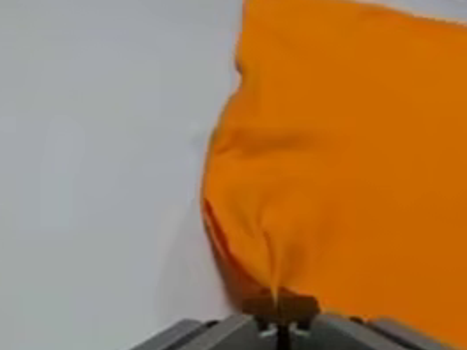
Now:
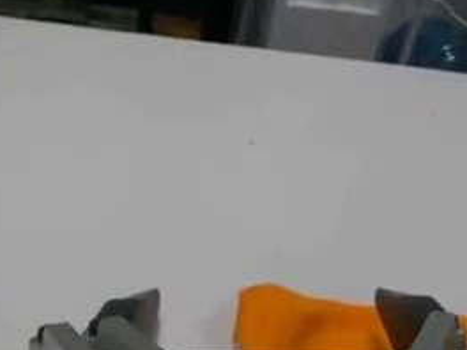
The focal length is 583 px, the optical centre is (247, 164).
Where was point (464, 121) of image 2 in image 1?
[403, 7]
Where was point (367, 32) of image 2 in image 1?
hidden
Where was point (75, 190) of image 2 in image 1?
[169, 1]
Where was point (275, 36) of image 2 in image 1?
hidden
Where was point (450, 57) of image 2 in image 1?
hidden
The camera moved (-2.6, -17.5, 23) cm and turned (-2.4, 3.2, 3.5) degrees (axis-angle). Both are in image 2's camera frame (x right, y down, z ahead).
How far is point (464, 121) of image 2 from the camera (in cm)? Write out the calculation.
Same point in image 1: (403, 7)
Lens distortion: small
Without the rotation = (403, 7) rotated by (2.4, -3.2, -3.5) degrees = (360, -26)
Shift in y = -26 - 121 = -147 px
Pixels from centre = -26 - 164 = -190 px
Depth = (focal length * move down - pixels from centre * move ahead) / shift = (583 * (-17.5) - (-190) * 23) / (-147) = (-10202.5 - (-4370)) / (-147) = -5832.5 / (-147) = 39.7 cm
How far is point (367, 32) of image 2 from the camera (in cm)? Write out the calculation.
Same point in image 1: hidden, so can't triangulate
Estimated depth ≈ 148.4 cm
